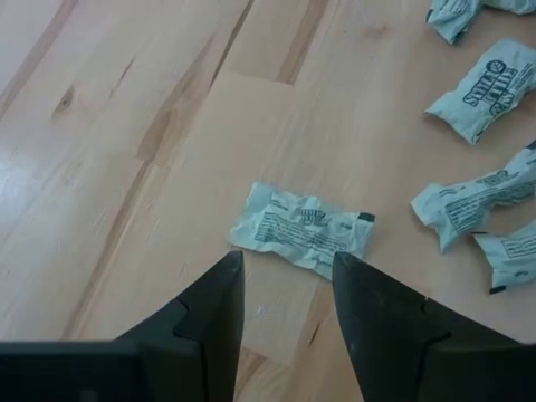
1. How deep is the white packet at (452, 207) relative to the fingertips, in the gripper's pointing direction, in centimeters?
Looks like 3.7 cm.
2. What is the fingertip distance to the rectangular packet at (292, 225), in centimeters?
Around 5.2 cm, I'd say.
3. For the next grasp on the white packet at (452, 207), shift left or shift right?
That's right.
